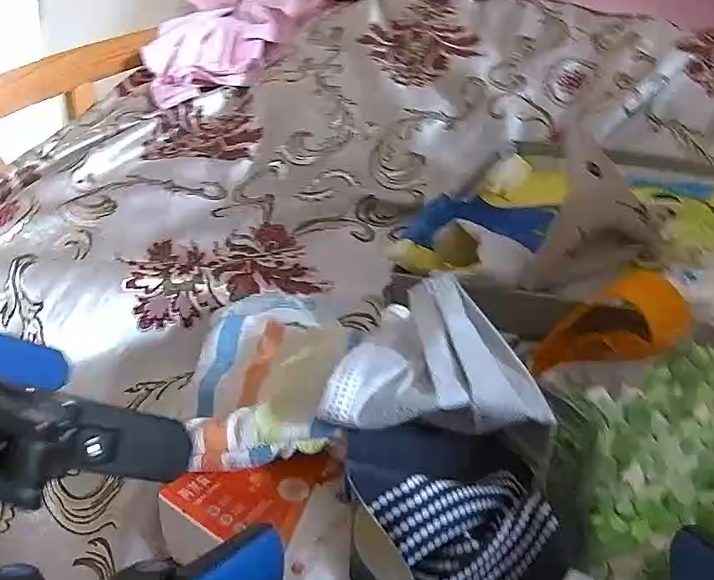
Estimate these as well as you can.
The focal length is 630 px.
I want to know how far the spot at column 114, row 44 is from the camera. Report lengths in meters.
0.831 m.
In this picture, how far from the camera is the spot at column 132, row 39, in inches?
33.9 in.
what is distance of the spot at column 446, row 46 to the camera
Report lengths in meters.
0.706 m.
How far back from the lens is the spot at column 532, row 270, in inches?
14.1 in.
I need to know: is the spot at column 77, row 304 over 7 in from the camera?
Yep.
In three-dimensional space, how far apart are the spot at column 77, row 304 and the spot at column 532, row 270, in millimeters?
287 mm.
